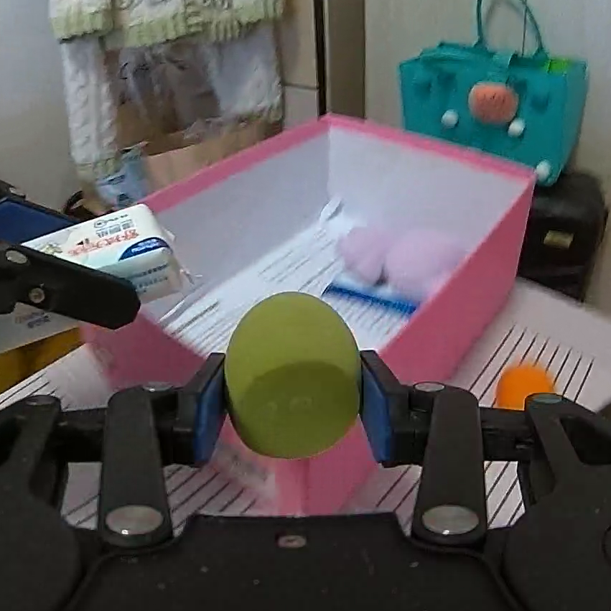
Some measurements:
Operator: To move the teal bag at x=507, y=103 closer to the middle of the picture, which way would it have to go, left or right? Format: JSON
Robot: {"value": "left"}
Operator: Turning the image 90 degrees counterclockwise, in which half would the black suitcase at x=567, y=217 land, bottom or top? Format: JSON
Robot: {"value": "top"}
